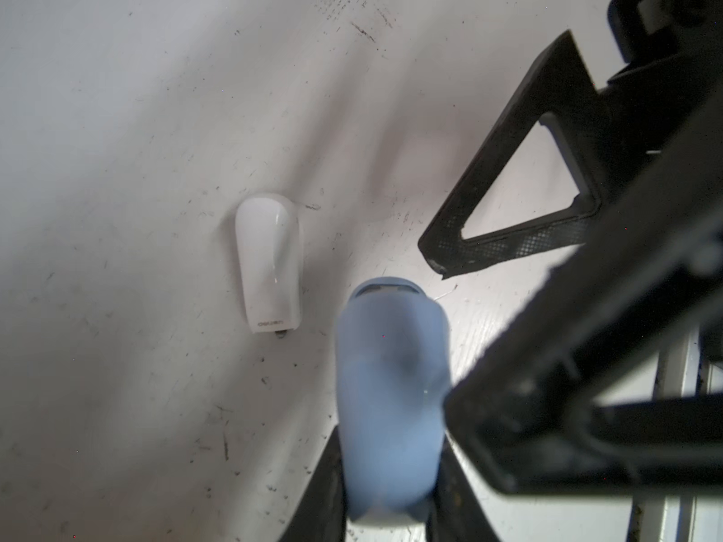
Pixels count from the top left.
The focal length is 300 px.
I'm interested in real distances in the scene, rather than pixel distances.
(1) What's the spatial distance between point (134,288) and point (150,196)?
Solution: 4.7 cm.
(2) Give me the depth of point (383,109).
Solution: 19.6 cm.
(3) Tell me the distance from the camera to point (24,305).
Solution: 16.0 cm.
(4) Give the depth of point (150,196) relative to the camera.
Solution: 17.4 cm.
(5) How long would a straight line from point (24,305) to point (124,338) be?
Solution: 4.8 cm.
